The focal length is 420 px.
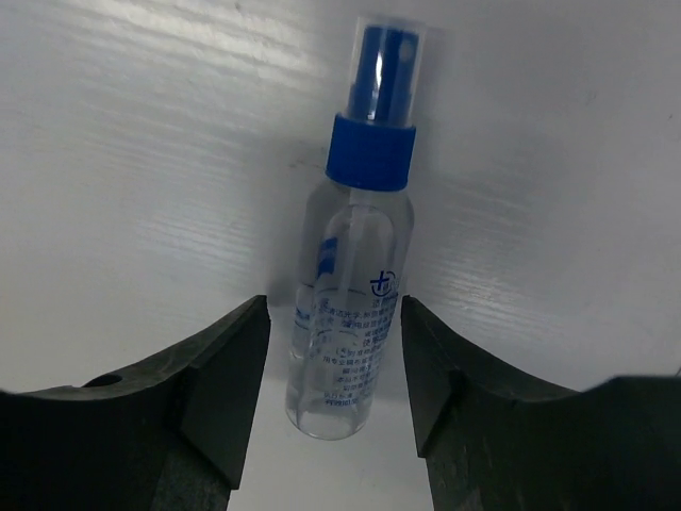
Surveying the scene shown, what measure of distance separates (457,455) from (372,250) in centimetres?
6.2

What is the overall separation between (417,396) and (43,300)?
140 millimetres

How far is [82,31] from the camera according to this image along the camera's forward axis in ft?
0.373

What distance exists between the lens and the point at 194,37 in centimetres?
11.4

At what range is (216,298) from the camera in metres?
0.152

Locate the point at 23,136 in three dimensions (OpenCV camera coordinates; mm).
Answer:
(-100, -35, 126)

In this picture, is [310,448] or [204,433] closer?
[204,433]

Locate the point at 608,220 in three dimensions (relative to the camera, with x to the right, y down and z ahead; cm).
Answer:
(8.6, -1.1, 13.8)

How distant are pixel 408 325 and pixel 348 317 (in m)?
0.018

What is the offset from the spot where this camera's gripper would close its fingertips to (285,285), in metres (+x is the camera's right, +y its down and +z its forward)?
(-0.017, -0.007, 0.001)

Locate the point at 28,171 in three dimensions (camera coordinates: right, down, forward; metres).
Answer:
(-0.102, -0.026, 0.131)

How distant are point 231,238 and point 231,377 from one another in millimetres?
54

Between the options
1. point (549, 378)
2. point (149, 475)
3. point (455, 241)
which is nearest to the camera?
point (149, 475)

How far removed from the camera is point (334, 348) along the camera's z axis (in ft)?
0.434

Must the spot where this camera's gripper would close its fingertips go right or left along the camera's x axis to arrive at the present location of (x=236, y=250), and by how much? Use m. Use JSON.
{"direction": "left", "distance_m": 0.033}

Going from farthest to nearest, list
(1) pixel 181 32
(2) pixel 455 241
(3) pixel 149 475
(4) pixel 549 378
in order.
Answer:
(4) pixel 549 378 → (2) pixel 455 241 → (1) pixel 181 32 → (3) pixel 149 475

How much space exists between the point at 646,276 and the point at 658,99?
6.2cm

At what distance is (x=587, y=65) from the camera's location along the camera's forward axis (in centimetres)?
11.7

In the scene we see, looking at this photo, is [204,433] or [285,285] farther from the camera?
[285,285]

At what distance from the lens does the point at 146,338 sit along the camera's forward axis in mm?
161

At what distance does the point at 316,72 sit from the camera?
0.118m

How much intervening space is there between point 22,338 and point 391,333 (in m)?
0.143

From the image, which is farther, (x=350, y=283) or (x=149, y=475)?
(x=350, y=283)

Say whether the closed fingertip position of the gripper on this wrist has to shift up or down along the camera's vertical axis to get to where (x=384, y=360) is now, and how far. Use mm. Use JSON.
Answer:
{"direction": "down", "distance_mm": 24}

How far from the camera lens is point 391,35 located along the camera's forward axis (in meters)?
0.098

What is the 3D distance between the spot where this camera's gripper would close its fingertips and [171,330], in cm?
6.4

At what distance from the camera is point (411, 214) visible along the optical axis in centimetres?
13.4
